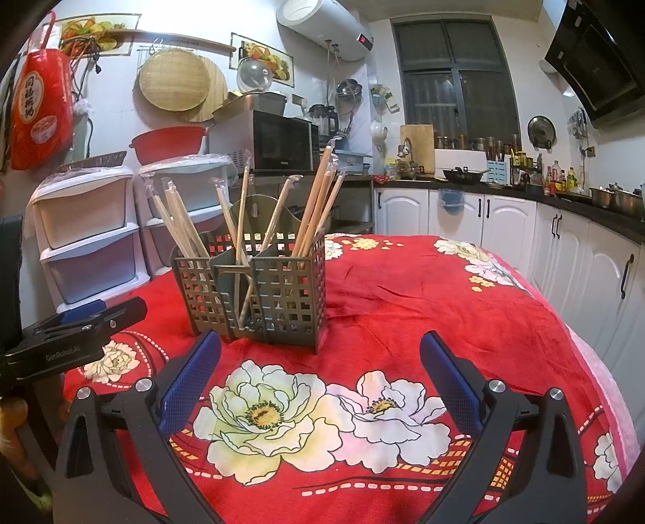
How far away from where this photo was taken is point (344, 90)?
1751 mm

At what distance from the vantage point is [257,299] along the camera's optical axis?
0.252m

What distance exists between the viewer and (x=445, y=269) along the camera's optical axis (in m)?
0.424

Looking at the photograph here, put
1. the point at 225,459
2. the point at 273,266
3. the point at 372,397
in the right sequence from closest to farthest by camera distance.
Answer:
the point at 225,459 → the point at 372,397 → the point at 273,266

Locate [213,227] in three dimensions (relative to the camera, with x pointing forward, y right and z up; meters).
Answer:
(0.801, -0.372, 0.130)

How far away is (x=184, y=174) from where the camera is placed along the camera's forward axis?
0.661 m

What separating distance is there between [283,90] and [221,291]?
1641mm

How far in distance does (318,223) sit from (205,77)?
122.9 cm

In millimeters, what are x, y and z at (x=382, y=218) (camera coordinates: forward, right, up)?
(1836, 479, 357)

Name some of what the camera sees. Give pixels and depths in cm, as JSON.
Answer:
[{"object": "red basin", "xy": [167, 141], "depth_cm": 61.5}, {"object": "grey slotted utensil holder", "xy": [258, 298], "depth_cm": 25.2}, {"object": "red floral cloth", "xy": [423, 306], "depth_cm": 30.1}, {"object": "microwave", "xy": [278, 141], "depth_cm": 96.3}]

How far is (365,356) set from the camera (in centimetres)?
23.7

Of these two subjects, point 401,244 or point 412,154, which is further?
point 412,154

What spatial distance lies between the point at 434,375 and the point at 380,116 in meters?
2.471

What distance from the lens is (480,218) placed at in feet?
4.651

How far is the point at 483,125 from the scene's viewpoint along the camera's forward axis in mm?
1626

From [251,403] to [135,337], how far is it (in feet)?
0.704

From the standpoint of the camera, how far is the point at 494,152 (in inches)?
63.14

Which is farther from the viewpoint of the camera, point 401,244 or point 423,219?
point 423,219
